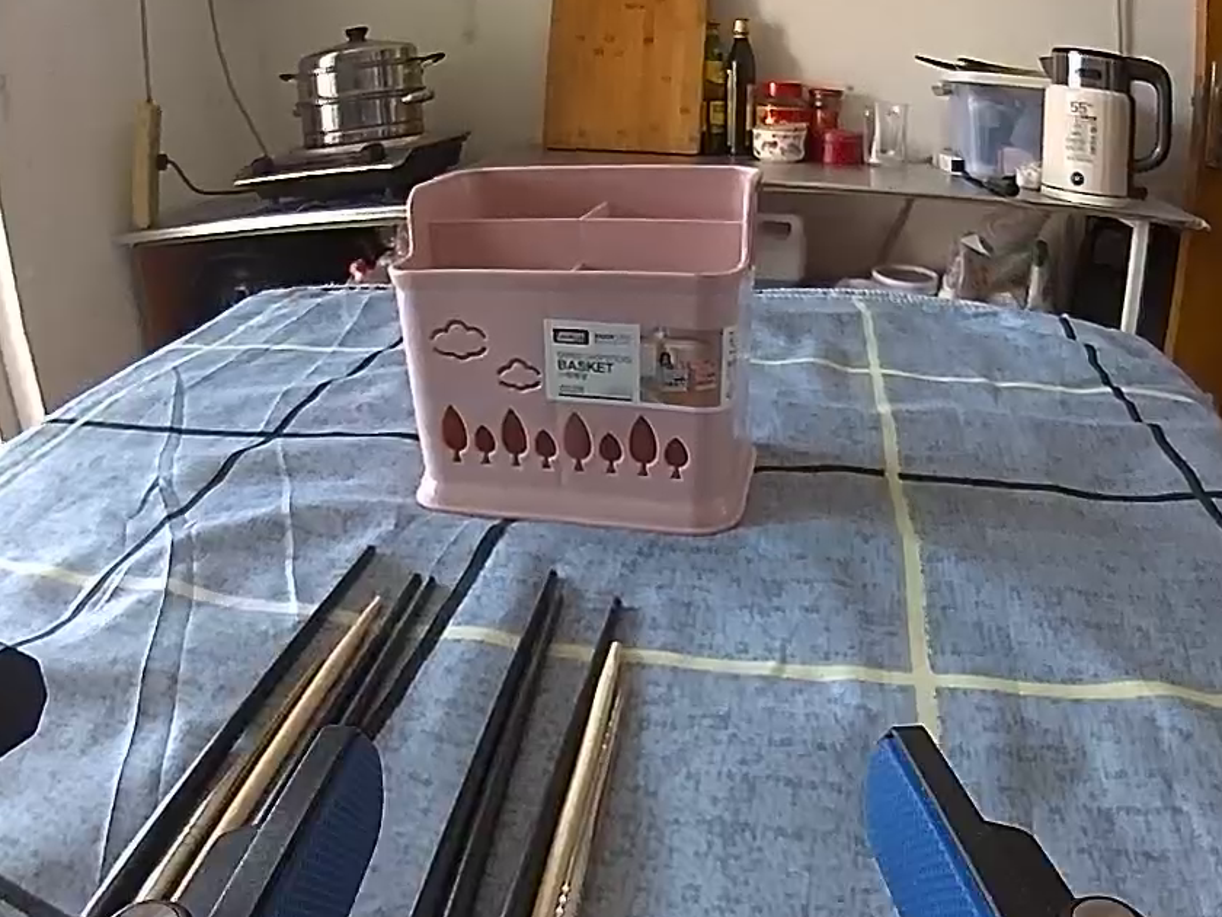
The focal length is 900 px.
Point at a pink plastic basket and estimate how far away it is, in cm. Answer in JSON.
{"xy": [569, 304], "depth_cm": 34.4}
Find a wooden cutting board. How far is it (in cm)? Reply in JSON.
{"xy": [626, 3], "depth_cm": 150.9}
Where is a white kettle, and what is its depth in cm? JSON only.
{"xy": [1087, 108], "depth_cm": 108.4}
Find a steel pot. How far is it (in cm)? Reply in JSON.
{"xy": [368, 88], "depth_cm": 140.6}
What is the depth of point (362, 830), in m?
0.11
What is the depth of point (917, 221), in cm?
162.0
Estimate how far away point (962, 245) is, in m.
1.45
